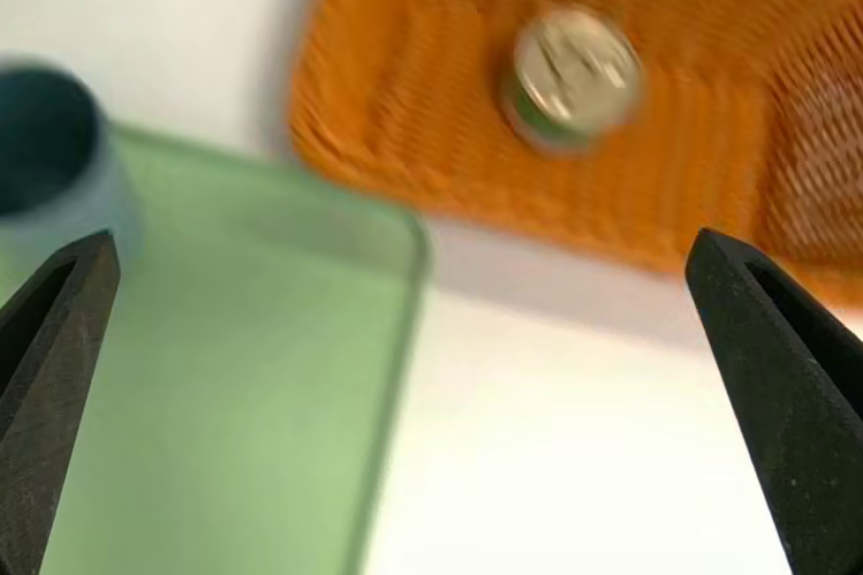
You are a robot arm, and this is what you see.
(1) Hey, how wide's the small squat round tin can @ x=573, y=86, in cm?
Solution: 7.3 centimeters
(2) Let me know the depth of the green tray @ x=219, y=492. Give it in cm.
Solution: 35.7 centimeters
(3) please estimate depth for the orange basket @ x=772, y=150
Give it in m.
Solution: 0.423 meters
